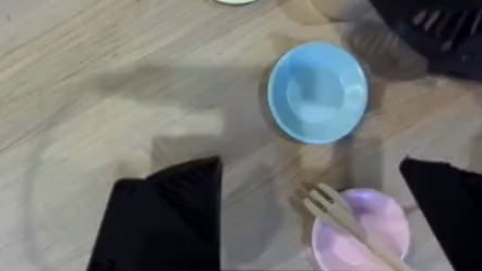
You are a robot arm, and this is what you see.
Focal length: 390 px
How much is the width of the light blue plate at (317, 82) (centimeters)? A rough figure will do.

8

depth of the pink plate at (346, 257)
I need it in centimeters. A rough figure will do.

32

